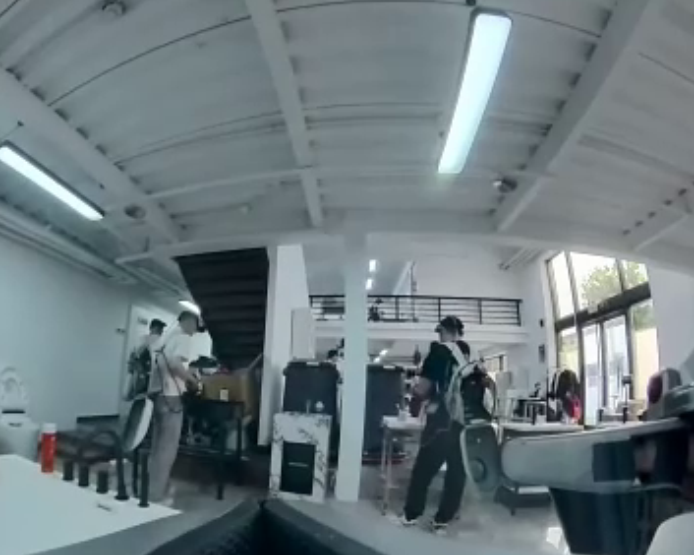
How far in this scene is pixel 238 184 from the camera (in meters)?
3.561

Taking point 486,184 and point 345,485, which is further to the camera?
point 486,184

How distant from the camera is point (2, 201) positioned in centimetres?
250.8

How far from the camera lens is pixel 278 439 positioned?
273.1 cm

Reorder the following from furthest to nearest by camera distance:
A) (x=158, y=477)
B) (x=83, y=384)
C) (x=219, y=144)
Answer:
(x=83, y=384), (x=219, y=144), (x=158, y=477)

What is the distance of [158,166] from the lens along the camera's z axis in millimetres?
2997

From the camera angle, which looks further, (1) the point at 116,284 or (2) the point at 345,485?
(1) the point at 116,284

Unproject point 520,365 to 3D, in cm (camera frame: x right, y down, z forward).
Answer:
(601.3, 266.8, 979.5)

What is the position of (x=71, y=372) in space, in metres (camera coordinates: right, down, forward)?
(-4.590, 1.429, 3.469)

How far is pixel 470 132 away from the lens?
96.42 inches

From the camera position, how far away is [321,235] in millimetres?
4221

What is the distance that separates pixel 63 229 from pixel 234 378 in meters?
3.802

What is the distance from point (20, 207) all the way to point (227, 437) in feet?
14.996

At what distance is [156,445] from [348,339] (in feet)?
8.251

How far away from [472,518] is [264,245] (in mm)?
4444

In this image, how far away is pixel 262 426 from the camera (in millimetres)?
3578

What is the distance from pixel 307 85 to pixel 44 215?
418.5 centimetres

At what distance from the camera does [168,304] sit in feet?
21.520

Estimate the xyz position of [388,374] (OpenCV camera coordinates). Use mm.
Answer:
(591, 1278, 3962)

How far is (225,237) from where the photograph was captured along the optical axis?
13.670ft

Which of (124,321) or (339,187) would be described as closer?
(339,187)

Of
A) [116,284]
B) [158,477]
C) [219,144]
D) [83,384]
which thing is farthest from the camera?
[116,284]

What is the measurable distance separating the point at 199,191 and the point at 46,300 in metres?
3.064
